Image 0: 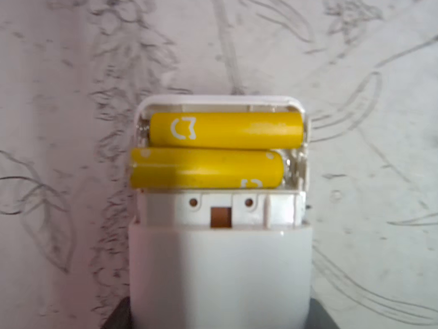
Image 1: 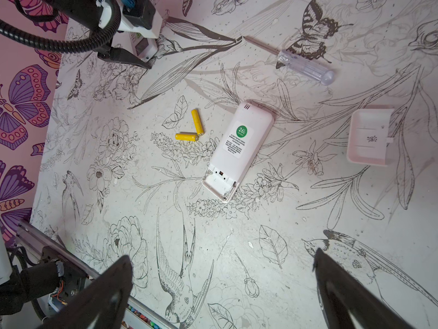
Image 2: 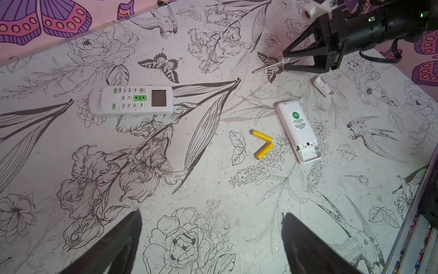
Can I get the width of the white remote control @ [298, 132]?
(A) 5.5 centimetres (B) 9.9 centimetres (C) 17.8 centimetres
A
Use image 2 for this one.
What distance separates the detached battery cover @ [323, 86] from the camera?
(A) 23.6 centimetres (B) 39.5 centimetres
B
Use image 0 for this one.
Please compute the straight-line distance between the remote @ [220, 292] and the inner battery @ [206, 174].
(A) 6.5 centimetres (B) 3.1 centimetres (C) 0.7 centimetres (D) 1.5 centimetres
B
